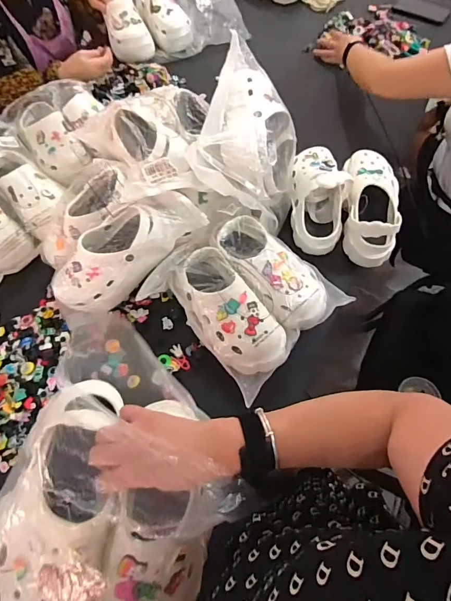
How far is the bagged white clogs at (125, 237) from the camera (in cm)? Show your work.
Endpoints: (58, 303), (178, 192)
True size ≈ 30.8 cm
Size in the image = √((178 − 58)² + (303 − 192)²) = 163 px
Focal length ≈ 390 px
Depth = focal length × true size / size in the image = 390 × 30.8 / 163 = 73.7 cm
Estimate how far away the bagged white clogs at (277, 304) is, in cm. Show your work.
Endpoints: (176, 249), (287, 357)
True size ≈ 29.0 cm
Size in the image = √((287 − 176)² + (357 − 249)²) = 155 px
Depth = focal length × true size / size in the image = 390 × 29.0 / 155 = 73.0 cm
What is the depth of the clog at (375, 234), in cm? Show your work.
Endpoints: (371, 150), (370, 268)
True size ≈ 24.5 cm
Size in the image = √((371 − 370)² + (268 − 150)²) = 118 px
Depth = focal length × true size / size in the image = 390 × 24.5 / 118 = 81.0 cm
